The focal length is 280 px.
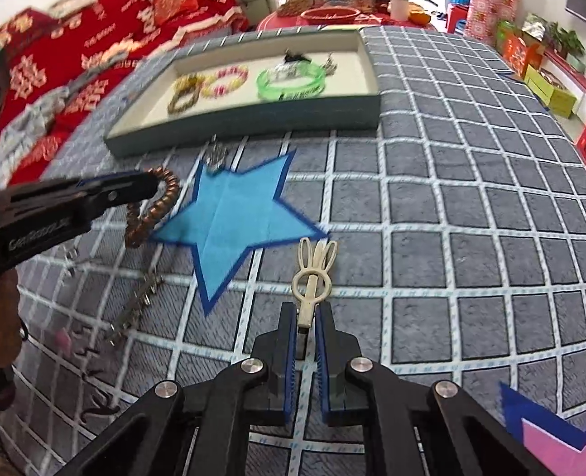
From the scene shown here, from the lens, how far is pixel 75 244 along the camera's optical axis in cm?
21.3

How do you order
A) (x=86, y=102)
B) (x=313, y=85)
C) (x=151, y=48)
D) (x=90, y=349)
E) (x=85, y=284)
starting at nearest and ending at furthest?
(x=90, y=349) → (x=85, y=284) → (x=313, y=85) → (x=86, y=102) → (x=151, y=48)

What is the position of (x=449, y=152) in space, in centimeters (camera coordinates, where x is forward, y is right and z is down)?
(19.6, 12.8, -7.1)

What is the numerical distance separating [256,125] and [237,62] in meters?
0.210

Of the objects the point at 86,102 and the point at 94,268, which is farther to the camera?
the point at 86,102

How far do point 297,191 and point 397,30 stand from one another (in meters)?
0.432

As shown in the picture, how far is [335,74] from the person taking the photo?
0.935 feet

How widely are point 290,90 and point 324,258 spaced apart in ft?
0.630

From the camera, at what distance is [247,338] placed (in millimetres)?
146

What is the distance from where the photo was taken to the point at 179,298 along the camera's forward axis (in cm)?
16.5

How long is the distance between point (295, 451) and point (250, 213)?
0.151 meters

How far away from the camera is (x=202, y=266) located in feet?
0.575

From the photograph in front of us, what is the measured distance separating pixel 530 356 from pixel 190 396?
0.173 meters

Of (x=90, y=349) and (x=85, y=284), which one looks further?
(x=85, y=284)

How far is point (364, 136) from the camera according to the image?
0.715ft

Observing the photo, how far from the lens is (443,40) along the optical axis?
13.63 inches

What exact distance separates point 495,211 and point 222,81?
0.340m

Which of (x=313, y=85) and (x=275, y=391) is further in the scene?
(x=313, y=85)

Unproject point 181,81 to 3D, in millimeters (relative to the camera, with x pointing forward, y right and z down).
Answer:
(334, -162, -225)

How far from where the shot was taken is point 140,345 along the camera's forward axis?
5.94 inches

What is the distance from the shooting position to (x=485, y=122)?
21.2 centimetres

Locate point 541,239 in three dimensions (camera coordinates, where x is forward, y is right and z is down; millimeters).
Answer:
(141, 178, 0)

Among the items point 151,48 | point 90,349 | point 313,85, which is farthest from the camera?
point 151,48
